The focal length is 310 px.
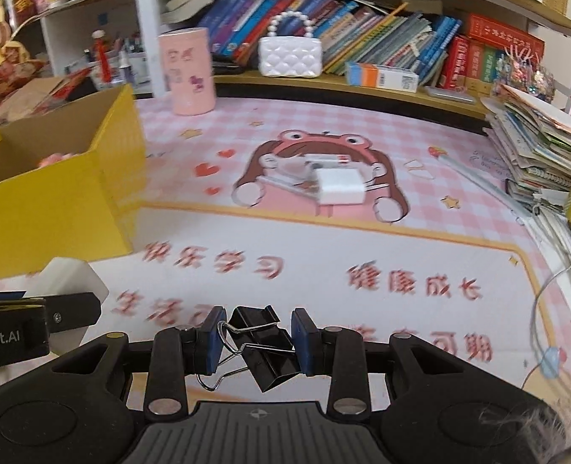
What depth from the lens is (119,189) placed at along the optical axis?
26.7cm

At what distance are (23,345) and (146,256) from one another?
8.67 inches

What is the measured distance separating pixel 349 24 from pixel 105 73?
1.874 feet

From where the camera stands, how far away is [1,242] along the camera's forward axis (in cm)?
22.1

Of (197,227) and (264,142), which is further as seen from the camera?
(264,142)

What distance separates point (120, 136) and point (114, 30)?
853 mm

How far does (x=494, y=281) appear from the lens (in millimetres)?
272

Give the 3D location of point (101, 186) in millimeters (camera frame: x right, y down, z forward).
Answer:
(-152, -39, 229)

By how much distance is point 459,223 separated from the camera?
336 mm

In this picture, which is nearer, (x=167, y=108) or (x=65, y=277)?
(x=65, y=277)

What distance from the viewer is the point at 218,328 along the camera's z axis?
0.368 feet

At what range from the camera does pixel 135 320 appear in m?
0.235

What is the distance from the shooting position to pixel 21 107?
53.3cm

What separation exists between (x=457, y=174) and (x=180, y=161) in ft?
1.334

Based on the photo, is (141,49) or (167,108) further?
(141,49)

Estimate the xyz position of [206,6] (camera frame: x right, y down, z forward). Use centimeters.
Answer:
(-15.4, -48.0, 52.5)

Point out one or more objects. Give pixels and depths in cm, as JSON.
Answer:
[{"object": "pink cylinder holder", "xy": [186, 72], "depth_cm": 48.5}, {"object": "white charger plug", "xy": [338, 186], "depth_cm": 33.6}, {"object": "box", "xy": [36, 213], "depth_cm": 21.9}, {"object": "white quilted purse", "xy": [289, 55], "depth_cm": 55.8}, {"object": "black binder clip", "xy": [262, 346], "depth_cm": 12.3}]

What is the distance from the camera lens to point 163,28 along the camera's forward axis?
1.789 ft
